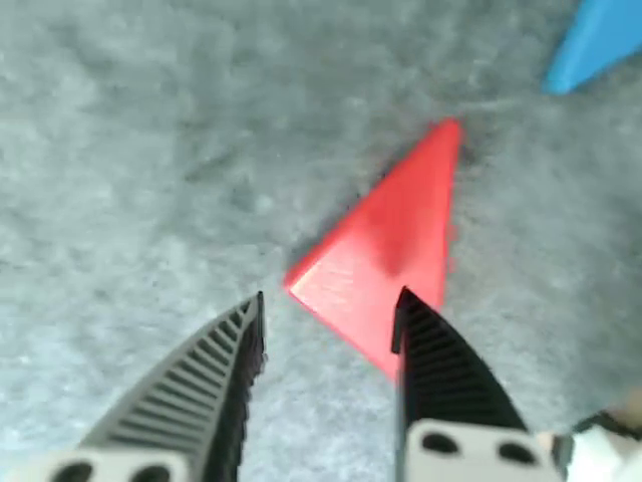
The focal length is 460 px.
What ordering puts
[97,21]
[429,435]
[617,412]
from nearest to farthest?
[429,435] < [97,21] < [617,412]

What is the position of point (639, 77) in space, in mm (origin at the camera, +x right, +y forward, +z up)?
(82, 113, 40)

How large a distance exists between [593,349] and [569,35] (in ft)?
0.333

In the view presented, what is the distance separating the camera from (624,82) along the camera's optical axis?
0.114 m

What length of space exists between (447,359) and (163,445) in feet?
0.188

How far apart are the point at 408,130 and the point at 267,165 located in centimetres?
3.8

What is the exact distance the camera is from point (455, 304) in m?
0.142

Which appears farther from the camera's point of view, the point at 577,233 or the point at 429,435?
the point at 577,233

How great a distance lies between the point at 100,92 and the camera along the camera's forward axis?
0.367 ft

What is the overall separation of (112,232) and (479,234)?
104mm

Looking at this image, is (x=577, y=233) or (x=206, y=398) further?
(x=577, y=233)

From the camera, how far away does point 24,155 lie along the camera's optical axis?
4.62 inches

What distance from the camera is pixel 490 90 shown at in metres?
0.114

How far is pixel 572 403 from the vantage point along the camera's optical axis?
0.161 m

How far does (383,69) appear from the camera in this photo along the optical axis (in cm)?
11.1

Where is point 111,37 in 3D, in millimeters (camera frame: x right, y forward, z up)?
(-46, 106, 46)

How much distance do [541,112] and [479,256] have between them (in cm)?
4.2

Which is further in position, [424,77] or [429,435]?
[424,77]

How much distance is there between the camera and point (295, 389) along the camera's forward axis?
154 mm

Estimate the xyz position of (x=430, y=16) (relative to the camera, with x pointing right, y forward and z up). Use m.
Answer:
(0.028, 0.105, 0.050)

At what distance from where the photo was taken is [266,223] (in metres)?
0.128

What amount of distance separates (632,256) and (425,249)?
0.065 metres

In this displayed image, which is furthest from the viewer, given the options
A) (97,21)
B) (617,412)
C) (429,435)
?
(617,412)
